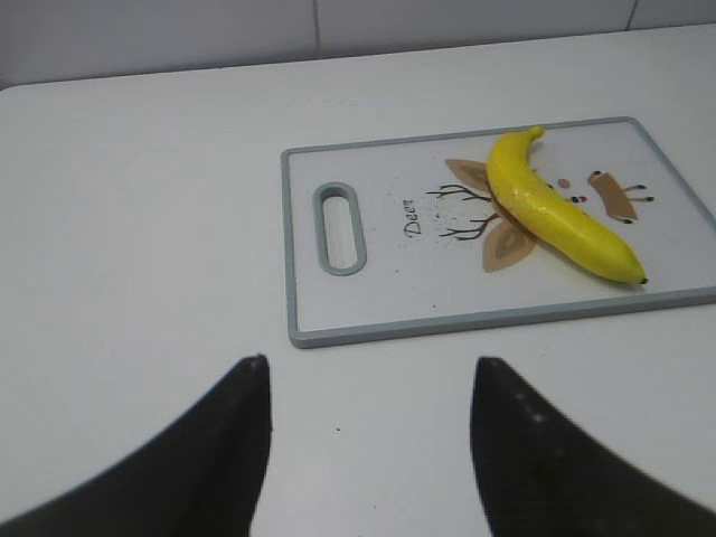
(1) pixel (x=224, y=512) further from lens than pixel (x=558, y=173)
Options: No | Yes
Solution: No
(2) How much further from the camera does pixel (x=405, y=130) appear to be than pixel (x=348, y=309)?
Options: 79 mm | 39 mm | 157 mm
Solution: 157 mm
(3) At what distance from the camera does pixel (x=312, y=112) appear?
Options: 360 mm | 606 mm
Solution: 606 mm
